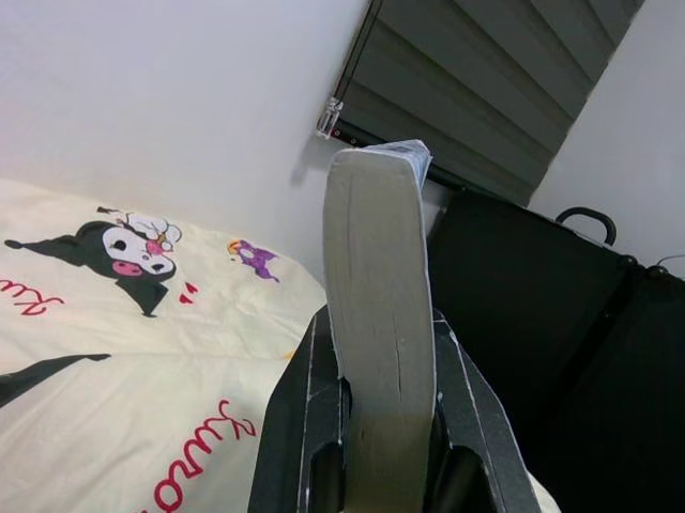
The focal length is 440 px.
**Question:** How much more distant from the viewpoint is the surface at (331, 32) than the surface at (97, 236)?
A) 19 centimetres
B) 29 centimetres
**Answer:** A

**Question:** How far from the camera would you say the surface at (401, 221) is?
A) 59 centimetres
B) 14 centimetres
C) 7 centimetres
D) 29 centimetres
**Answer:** C

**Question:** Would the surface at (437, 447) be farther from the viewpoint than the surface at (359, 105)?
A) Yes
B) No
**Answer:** B

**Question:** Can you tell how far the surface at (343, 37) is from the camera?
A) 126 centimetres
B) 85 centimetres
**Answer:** B

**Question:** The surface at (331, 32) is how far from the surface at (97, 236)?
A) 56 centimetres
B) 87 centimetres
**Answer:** A

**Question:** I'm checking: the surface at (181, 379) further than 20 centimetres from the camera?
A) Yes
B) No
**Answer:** A

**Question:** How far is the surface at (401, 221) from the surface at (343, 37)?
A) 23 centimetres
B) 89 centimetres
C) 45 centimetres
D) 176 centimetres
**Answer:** B

